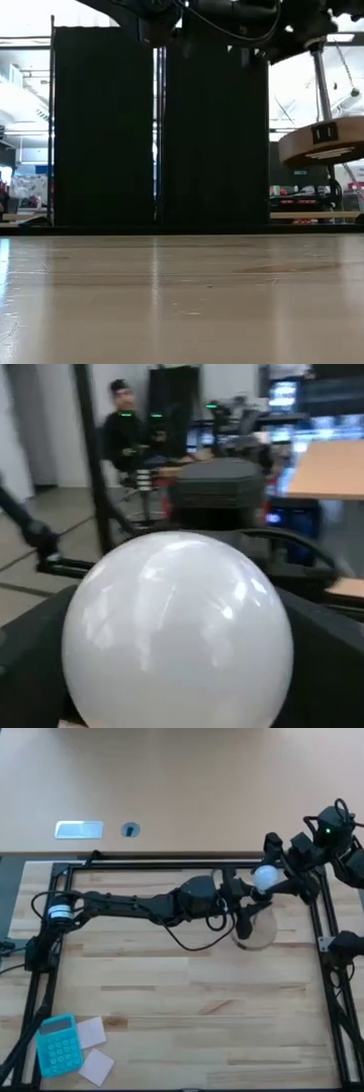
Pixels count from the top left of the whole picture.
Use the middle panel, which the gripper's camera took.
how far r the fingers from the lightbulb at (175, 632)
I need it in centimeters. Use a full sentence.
The gap between the jaw tips and the lightbulb at (175, 632) is about 3.8 centimeters.
